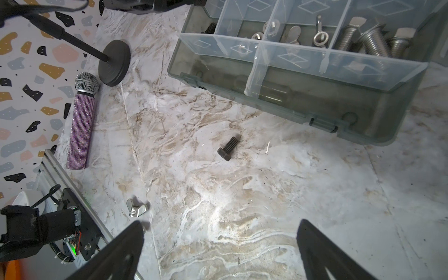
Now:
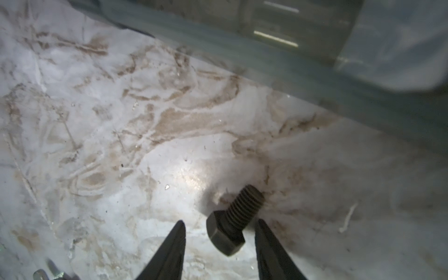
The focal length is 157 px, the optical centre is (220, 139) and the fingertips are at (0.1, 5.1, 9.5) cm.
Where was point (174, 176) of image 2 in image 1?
[206, 139]
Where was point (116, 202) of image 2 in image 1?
[179, 155]
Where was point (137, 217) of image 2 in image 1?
[187, 161]
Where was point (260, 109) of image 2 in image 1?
[238, 111]
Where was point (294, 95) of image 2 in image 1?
[249, 105]
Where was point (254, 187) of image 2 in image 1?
[236, 139]
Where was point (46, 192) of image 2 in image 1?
[144, 156]
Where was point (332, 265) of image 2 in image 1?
[264, 167]
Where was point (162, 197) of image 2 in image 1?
[200, 149]
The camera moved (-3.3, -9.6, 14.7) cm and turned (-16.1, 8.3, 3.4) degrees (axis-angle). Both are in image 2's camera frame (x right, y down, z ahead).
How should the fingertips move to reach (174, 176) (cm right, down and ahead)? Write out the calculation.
Match in image 1: (206, 139)
Lens distortion: small
Without the rotation = (206, 139) rotated by (16.1, -8.3, -3.4) degrees = (180, 95)
Shift in y = 95 - 176 = -81 px
Pixels from centre = 95 - 139 = -44 px
Depth = (focal length * move down - pixels from centre * move ahead) / shift = (157 * (-9.6) - (-44) * 14.7) / (-81) = (-1507.2 - (-646.8)) / (-81) = -860.4 / (-81) = 10.6 cm
Right of the camera = (x - centre x) * depth / focal length = (174 - 220) * 10.6 / 157 = -3.1 cm
Down from the camera = (y - centre y) * depth / focal length = (176 - 139) * 10.6 / 157 = 2.5 cm
From the fingertips = (right, down, depth) - fingertips = (-3.1, 2.5, 10.6) - (0.1, 5.1, 9.5) = (-3.2, -2.6, 1.1) cm
Between the fingers? no
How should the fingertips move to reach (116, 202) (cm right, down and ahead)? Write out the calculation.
Match in image 1: (179, 155)
Lens distortion: small
Without the rotation = (179, 155) rotated by (16.1, -8.3, -3.4) degrees = (153, 113)
Shift in y = 113 - 202 = -89 px
Pixels from centre = 113 - 139 = -26 px
Depth = (focal length * move down - pixels from centre * move ahead) / shift = (157 * (-9.6) - (-26) * 14.7) / (-89) = (-1507.2 - (-382.2)) / (-89) = -1125 / (-89) = 12.6 cm
Right of the camera ≈ -8.3 cm
Down from the camera ≈ 4.8 cm
From the fingertips = (right, down, depth) - fingertips = (-8.3, 4.8, 12.6) - (0.1, 5.1, 9.5) = (-8.4, -0.3, 3.1) cm
Between the fingers? no
